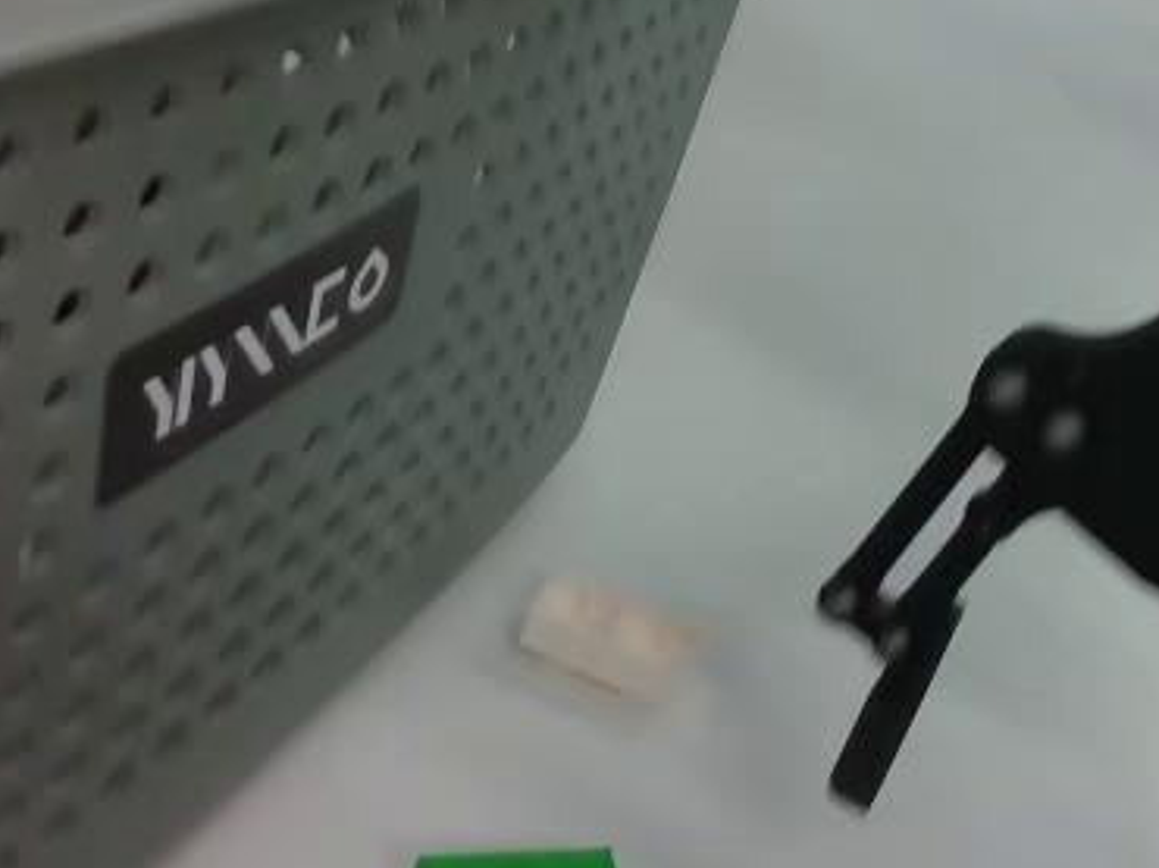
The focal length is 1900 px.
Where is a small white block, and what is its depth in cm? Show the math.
Location: (606, 640)
Endpoints: (593, 687), (632, 598)
Size in pixels = sqrt((632 - 593)^2 + (687 - 598)^2) = 97 px
Actual size: about 1.8 cm
Distance from the camera = focal length * actual size / size in pixels = 1900 * 1.8 / 97 = 35.3 cm
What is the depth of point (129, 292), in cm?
19.8
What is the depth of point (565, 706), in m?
0.344
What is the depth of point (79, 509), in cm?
20.9
